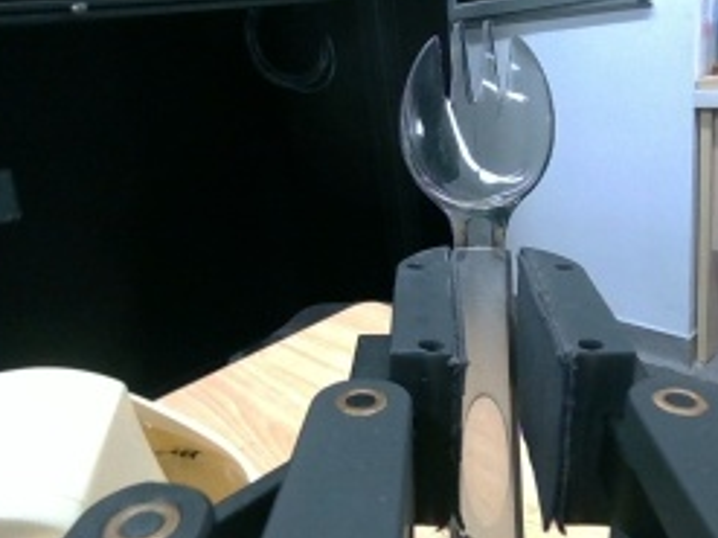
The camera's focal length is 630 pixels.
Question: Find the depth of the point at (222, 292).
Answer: 167 centimeters

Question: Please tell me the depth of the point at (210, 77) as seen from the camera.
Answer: 155 centimeters

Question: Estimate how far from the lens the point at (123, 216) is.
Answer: 148 centimeters

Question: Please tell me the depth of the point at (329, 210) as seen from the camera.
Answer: 183 centimeters

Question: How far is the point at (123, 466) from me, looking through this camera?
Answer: 26 centimeters

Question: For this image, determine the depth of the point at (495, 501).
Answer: 8 centimeters

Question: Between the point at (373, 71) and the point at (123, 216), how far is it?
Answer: 70 centimeters

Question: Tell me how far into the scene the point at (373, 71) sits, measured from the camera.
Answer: 162 centimeters

